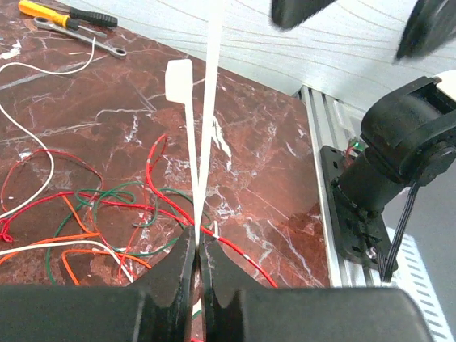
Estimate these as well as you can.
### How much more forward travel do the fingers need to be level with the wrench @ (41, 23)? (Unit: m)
0.389

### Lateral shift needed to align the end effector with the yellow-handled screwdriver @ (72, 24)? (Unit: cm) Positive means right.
-17.9

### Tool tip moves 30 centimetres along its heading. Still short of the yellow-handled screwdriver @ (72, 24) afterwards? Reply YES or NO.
YES

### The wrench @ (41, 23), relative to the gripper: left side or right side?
left

